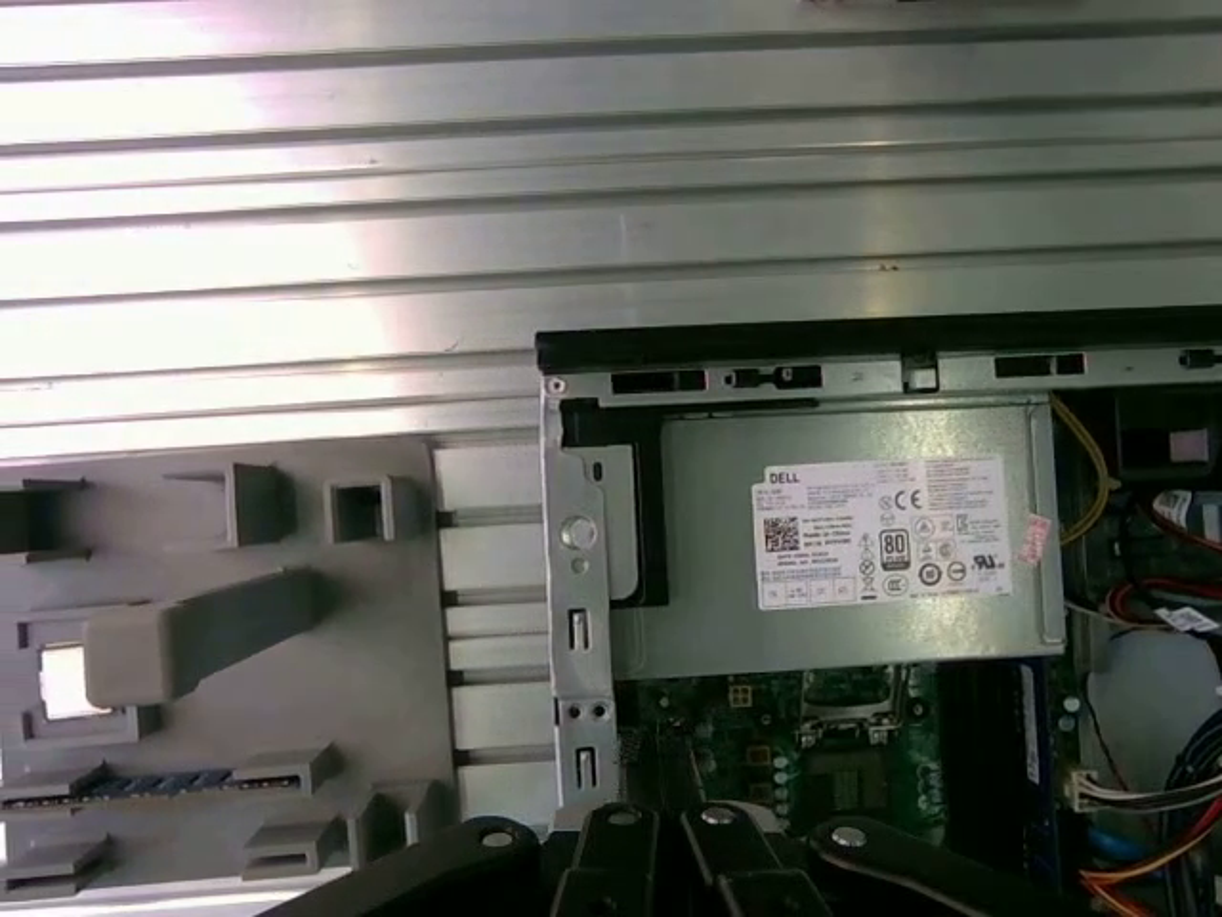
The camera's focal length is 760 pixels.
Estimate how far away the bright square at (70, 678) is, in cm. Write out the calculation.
Real size ≈ 3.5 cm
Edges: (63, 644), (78, 717)
Size in pixels = √((78 − 63)² + (717 − 644)²) = 75 px
Distance = focal length × real size / size in pixels = 760 × 3.5 / 75 = 35.5 cm
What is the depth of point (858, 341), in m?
0.216
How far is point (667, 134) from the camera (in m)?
0.390
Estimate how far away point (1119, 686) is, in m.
0.376
